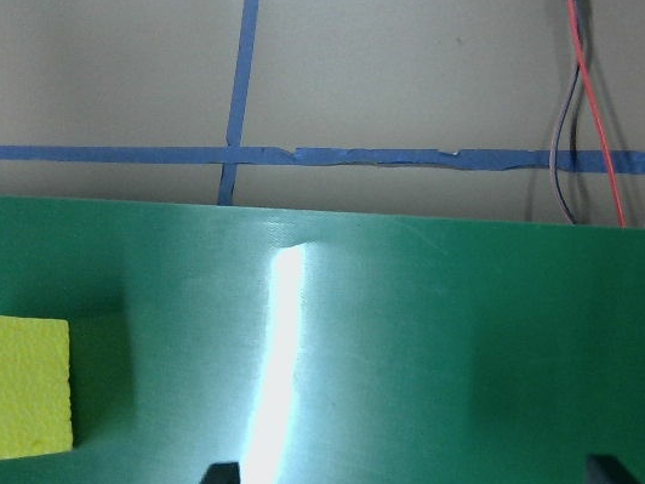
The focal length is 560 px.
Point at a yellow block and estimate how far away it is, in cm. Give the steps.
Pixel: (23, 406)
Opposite edges: (24, 318), (24, 455)
Span in pixels = 455 − 318 = 137 px
True span ≈ 6.0 cm
Depth = focal length × true span ÷ span in pixels = 560 × 6.0 ÷ 137 = 24.5 cm
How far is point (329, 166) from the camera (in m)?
0.297
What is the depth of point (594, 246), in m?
0.177
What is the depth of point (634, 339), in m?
0.171
